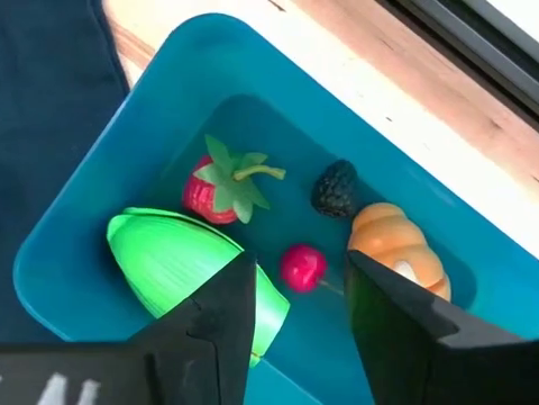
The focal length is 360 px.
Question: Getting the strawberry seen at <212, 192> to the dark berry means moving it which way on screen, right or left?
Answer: right

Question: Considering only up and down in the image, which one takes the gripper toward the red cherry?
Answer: down

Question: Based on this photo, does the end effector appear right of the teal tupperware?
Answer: yes

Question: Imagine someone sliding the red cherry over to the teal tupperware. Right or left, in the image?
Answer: left

